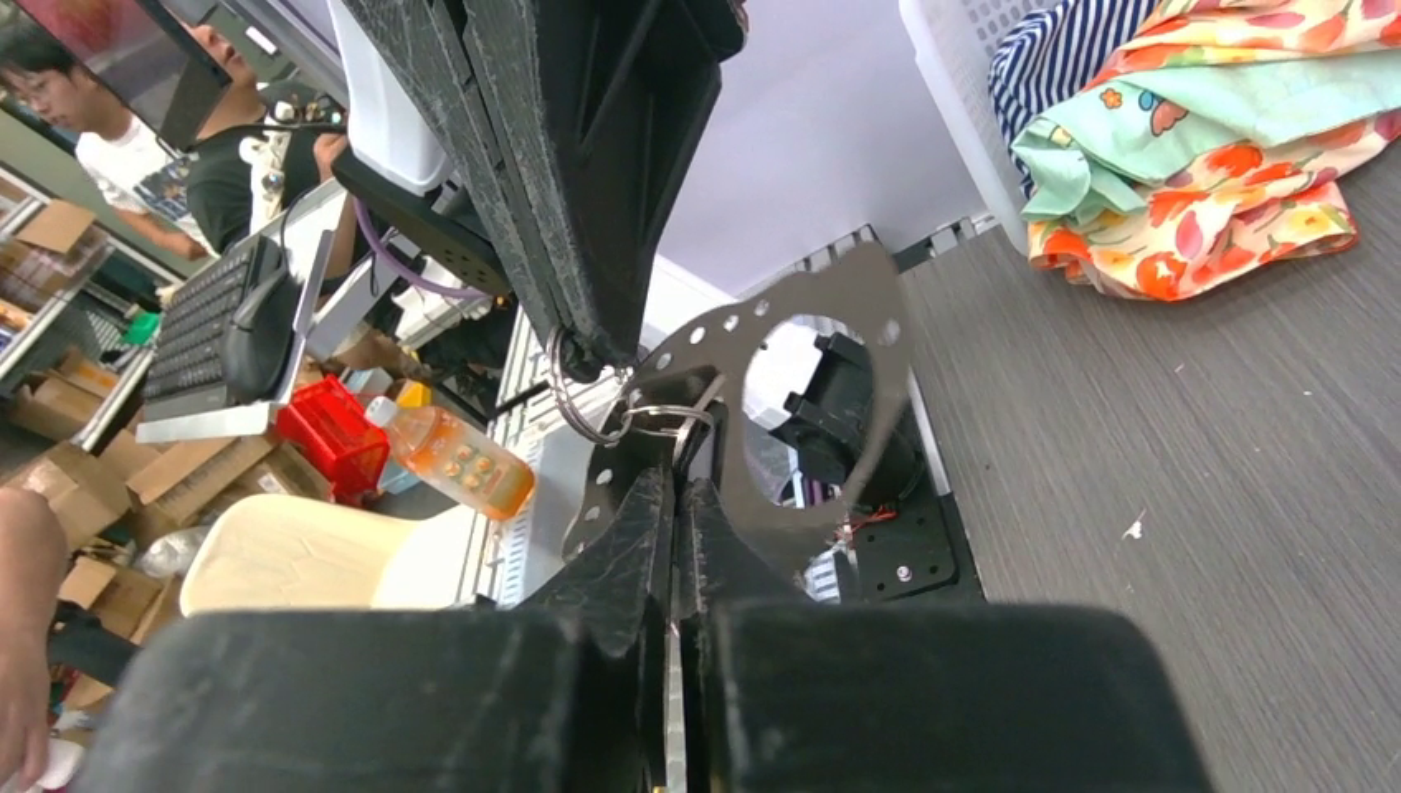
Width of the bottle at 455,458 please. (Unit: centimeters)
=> Probably around 7.4 centimeters.
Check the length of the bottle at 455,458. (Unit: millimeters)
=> Best guess, 199 millimeters.
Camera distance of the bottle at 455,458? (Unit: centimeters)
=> I'd estimate 77.9 centimeters.
